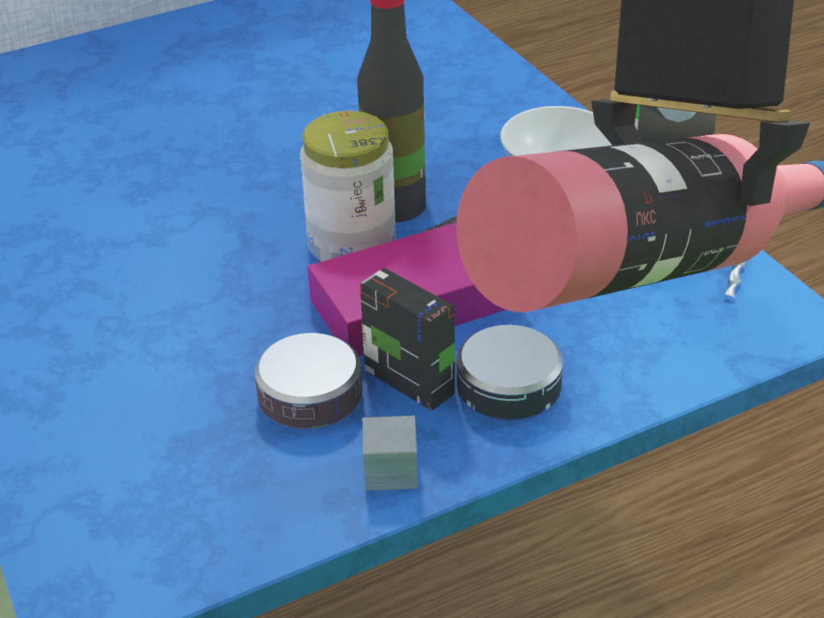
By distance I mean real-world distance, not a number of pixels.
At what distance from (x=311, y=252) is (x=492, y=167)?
2.043ft

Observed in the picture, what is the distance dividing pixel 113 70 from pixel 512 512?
3.021 feet

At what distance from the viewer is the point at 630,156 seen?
0.725 meters

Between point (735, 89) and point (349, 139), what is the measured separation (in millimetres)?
541

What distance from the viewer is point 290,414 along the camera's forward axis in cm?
111.8

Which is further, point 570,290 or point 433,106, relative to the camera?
point 433,106

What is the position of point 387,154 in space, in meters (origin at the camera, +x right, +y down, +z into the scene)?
(-0.021, -0.134, 1.246)

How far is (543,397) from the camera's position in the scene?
1124 millimetres

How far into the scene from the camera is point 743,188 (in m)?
0.762

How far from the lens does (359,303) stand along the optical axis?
1.191 m

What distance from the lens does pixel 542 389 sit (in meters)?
1.117

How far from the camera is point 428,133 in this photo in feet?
4.832

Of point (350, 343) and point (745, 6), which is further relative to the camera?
point (350, 343)

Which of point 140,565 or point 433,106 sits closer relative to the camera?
point 140,565

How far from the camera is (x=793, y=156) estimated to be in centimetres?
287.1

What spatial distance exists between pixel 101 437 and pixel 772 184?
592 mm

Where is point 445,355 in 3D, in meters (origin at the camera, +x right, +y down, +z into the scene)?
(0.026, 0.036, 1.122)
